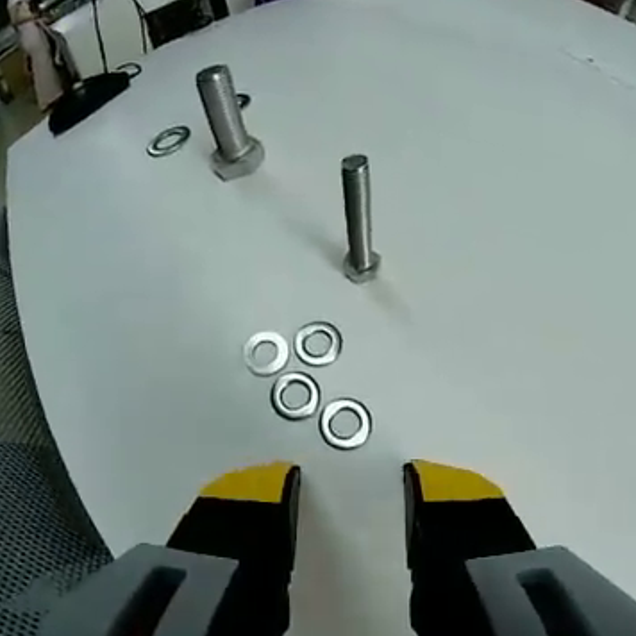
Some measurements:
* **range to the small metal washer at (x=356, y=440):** 13.0 cm
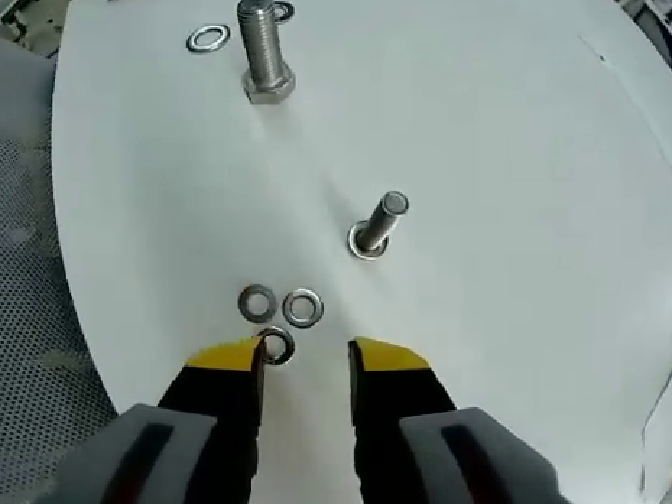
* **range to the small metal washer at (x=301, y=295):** 14.3 cm
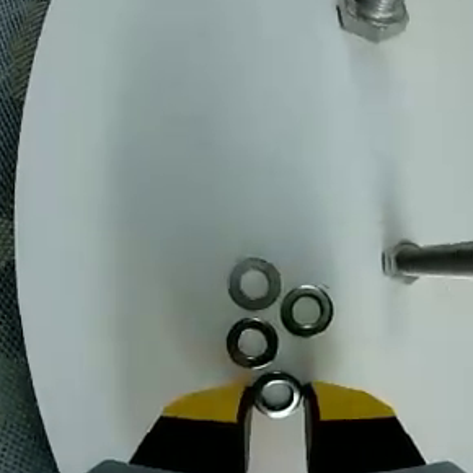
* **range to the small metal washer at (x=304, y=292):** 12.5 cm
